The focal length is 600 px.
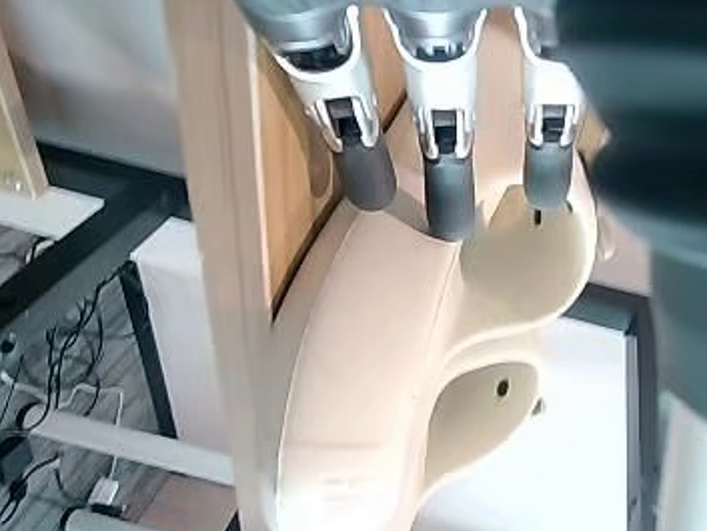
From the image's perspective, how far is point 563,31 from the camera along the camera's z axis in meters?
0.058

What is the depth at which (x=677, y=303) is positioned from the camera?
0.182 feet

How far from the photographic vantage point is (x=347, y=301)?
4.47 inches

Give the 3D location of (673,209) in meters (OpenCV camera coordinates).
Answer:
(0.028, -0.005, 0.050)

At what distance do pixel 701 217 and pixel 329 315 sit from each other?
0.238 feet

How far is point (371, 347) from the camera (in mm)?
115

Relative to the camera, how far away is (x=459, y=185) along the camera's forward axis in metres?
0.119

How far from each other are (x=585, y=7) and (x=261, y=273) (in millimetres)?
66

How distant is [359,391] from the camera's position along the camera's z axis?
113 mm

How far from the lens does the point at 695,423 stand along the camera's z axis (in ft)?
0.196

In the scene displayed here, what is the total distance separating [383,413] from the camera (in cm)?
11.4

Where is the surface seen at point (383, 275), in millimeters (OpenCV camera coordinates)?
(6, 2, 118)

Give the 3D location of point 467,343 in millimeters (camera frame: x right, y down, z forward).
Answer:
(38, 26, 196)

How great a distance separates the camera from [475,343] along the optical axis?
19.8 cm
